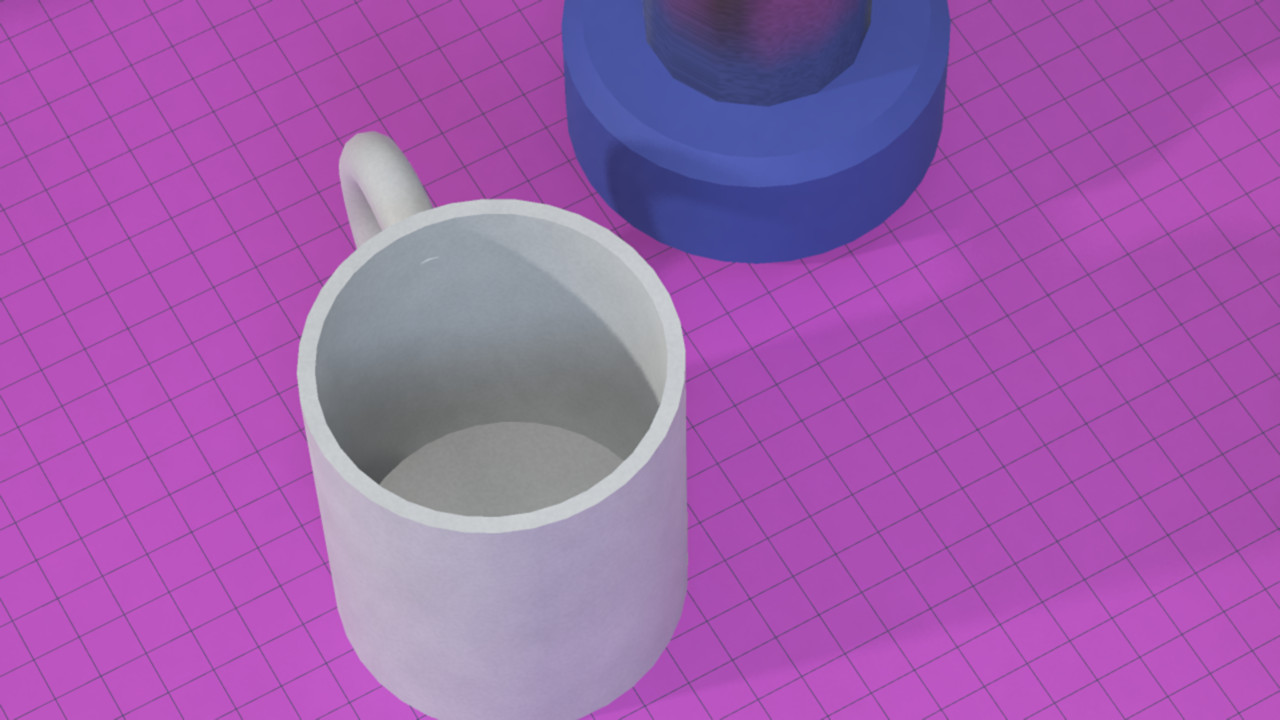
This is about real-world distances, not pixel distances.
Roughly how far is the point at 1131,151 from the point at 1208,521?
0.274 feet

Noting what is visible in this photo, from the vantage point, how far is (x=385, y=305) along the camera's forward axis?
690mm

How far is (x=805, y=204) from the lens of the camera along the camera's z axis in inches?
29.21

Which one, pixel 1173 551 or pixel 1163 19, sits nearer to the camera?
pixel 1173 551

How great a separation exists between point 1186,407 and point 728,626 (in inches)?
3.89

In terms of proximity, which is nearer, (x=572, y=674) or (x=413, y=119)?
(x=572, y=674)

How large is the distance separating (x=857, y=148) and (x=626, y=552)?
10.7cm

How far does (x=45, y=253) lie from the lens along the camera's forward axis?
0.767 meters

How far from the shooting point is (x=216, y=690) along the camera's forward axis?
28.25 inches

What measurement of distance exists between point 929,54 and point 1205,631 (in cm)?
12.1

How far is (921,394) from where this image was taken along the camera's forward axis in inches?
29.41

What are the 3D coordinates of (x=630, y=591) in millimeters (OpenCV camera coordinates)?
(-2, 40, 685)

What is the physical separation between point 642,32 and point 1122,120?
10.1cm

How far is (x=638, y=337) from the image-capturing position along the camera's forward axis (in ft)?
2.261

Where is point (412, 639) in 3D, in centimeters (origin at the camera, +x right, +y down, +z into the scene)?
(-4.0, 4.9, 68.9)

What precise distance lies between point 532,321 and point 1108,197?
0.424 feet

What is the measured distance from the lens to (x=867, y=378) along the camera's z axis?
749mm

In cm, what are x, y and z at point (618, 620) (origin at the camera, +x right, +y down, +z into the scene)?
(-0.4, 4.6, 69.0)

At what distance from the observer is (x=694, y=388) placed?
749 millimetres

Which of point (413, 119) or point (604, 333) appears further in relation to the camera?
point (413, 119)

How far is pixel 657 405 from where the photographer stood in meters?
0.698
